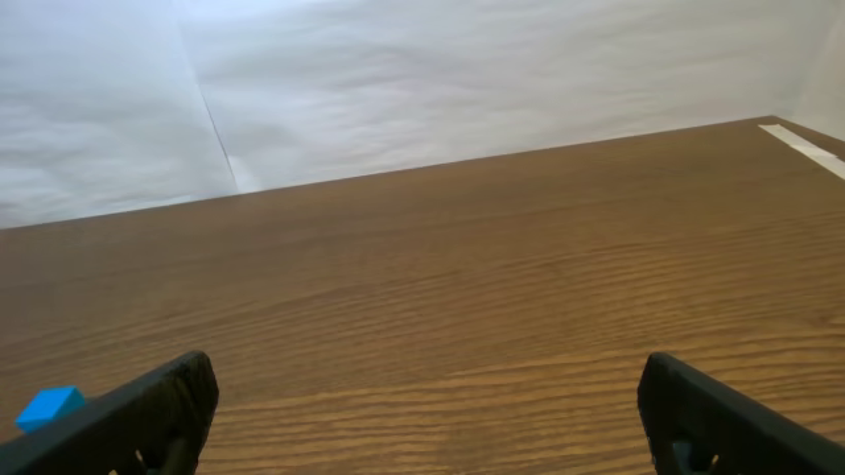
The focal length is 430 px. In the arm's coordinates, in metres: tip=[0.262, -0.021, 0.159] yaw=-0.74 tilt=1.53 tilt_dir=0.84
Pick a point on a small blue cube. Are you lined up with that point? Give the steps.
Small blue cube: pixel (57, 401)
Where the gripper would land if lowered vertically: below the picture
Error right in the picture ≈ -0.282 m
Error up in the picture ≈ 0.129 m
Picture right, in the arm's axes = (cos(yaw), sin(yaw)) = (cos(-0.74), sin(-0.74)) = (0.738, -0.674)
Picture up, in the arm's axes = (-sin(yaw), cos(yaw)) = (0.674, 0.738)
Move = error right × picture right + error up × picture up = -0.282 × (0.738, -0.674) + 0.129 × (0.674, 0.738) = (-0.121, 0.285) m
New position = tip + move = (0.262, -0.021) + (-0.121, 0.285) = (0.141, 0.264) m
Length of the move = √((-0.121)² + 0.285²) = 0.310 m
Lined up (within 0.02 m)? 0.310 ≥ 0.02, so no
